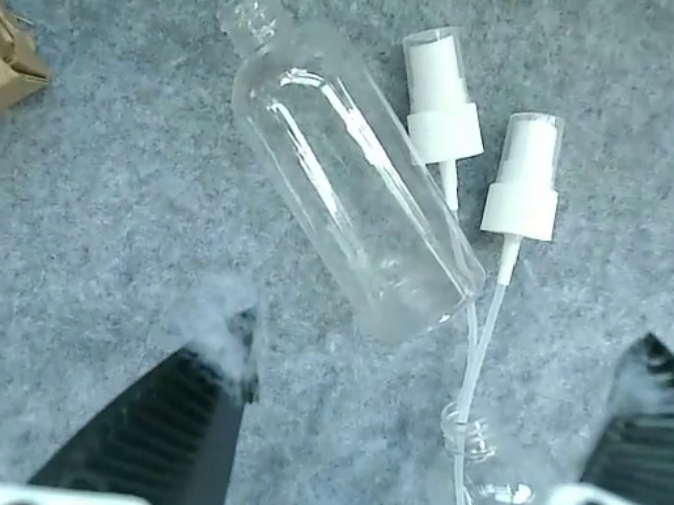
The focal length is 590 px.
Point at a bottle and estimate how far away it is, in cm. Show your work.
Position in the image: (347, 181)
Edge pixels: (279, 194), (399, 122)
Span in pixels = √((399 − 279)² + (194 − 122)²) = 140 px
Actual span ≈ 4.8 cm
Distance = focal length × actual span / span in pixels = 590 × 4.8 / 140 = 20.2 cm
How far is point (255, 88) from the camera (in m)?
0.195
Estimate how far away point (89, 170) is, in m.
0.192
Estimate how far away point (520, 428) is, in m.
0.231
